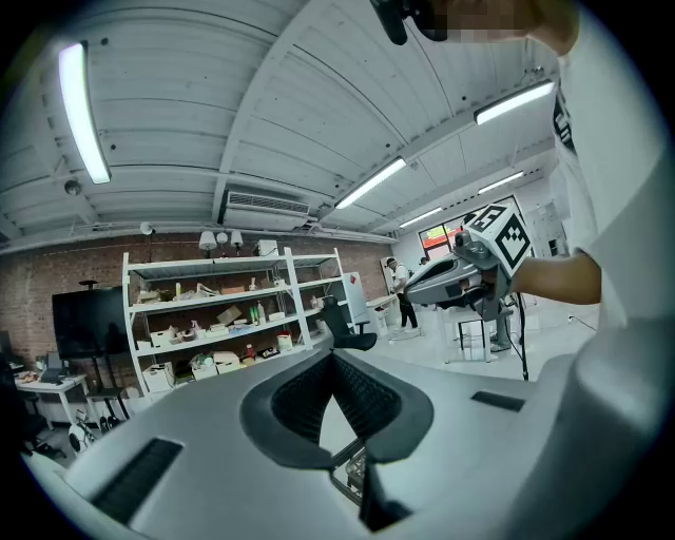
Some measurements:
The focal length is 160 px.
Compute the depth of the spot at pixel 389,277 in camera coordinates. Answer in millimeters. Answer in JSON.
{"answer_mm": 4989}
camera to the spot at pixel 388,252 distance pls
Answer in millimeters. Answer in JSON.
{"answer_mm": 5770}
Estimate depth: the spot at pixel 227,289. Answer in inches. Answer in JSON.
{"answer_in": 60.9}
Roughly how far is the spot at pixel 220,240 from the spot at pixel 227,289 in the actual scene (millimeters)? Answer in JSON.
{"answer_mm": 590}
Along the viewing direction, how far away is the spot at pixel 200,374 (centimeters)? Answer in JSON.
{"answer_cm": 109.1}
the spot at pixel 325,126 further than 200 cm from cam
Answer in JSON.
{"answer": false}
